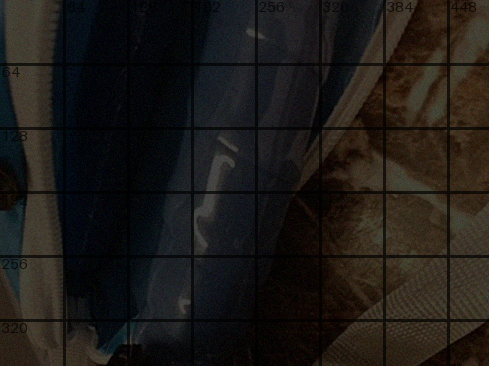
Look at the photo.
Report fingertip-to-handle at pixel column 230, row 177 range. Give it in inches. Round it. ~2 inches
